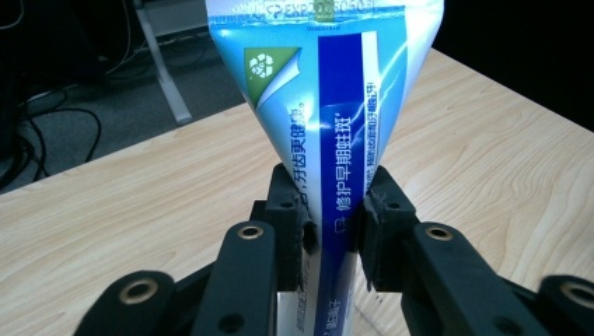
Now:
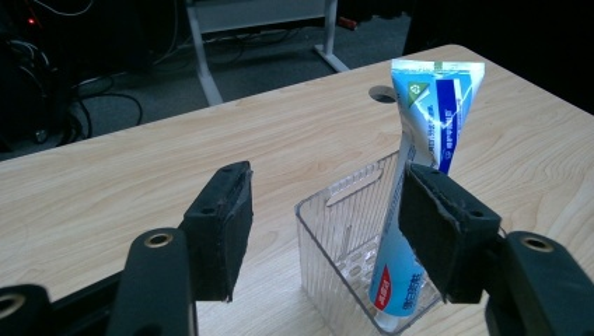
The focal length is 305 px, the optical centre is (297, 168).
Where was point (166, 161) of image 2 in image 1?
[90, 217]
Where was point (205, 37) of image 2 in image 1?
[162, 39]
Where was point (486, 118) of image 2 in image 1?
[449, 127]
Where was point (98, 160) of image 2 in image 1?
[7, 224]
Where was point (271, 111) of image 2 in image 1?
[213, 140]
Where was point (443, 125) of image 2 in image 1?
moved
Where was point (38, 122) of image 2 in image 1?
out of view
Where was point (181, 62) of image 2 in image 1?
[139, 67]
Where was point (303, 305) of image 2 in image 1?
out of view
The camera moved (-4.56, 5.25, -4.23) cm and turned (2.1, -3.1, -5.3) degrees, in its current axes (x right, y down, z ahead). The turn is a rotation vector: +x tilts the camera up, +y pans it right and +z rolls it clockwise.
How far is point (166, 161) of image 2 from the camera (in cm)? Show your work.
In image 1: (90, 217)
Lens distortion: small
Corrected for the turn = (90, 217) rotated by (-2.1, 3.1, 5.3) degrees = (108, 209)
Shift in x = 108 − 166 = -58 px
Pixels from centre = 108 − 297 = -189 px
Depth = (focal length × move right − pixels from centre × move ahead) / shift = (305 × (-4.56) − (-189) × (-4.23)) / (-58) = (-1390.8 − 799.47) / (-58) = -2190.27 / (-58) = 37.8 cm
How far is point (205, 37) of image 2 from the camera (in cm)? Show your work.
In image 1: (162, 39)
Lens distortion: small
Corrected for the turn = (162, 39) rotated by (-2.1, 3.1, 5.3) degrees = (195, 44)
Shift in x = 195 − 205 = -10 px
Pixels from centre = 195 − 297 = -102 px
Depth = (focal length × move right − pixels from centre × move ahead) / shift = (305 × (-4.56) − (-102) × (-4.23)) / (-10) = (-1390.8 − 431.46) / (-10) = -1822.26 / (-10) = 182.2 cm
